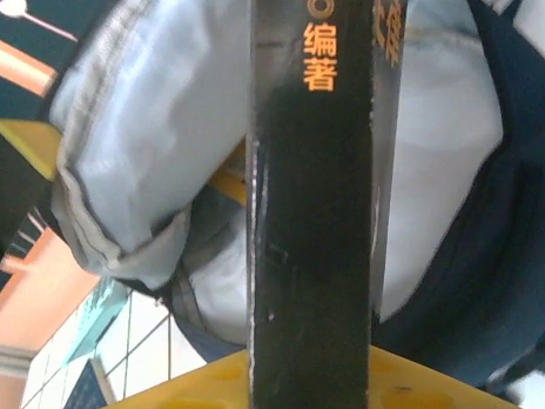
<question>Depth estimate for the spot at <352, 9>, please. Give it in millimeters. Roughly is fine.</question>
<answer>About 54 millimeters.</answer>
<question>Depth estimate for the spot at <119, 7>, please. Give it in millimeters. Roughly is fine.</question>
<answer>About 220 millimeters.</answer>
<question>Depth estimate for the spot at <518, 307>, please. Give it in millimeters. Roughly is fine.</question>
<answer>About 227 millimeters.</answer>
